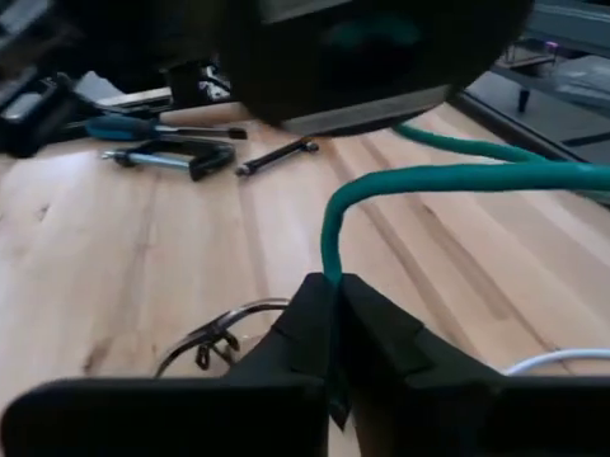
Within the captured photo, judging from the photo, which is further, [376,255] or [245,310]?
[376,255]

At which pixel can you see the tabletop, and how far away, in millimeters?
[75, 254], 391 millimeters

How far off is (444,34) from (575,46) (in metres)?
1.545

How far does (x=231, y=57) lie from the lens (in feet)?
0.264

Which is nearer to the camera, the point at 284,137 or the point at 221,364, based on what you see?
the point at 221,364

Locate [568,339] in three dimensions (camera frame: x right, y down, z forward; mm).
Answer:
(169, 71, 269)

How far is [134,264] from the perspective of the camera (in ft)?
1.215

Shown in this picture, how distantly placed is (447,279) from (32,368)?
0.314 metres

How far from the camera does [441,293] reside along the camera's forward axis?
310 mm

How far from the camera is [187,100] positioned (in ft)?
2.095

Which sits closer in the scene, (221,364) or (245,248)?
(221,364)

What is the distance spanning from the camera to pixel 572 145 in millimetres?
2078

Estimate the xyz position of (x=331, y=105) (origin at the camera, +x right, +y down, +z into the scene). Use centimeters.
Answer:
(0.6, -2.8, 9.3)

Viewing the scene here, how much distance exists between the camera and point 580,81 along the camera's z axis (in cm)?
141.4

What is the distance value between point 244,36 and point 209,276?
291 millimetres

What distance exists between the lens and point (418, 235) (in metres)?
0.367

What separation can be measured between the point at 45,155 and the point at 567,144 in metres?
2.287

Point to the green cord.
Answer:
(456, 178)

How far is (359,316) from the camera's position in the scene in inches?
3.12
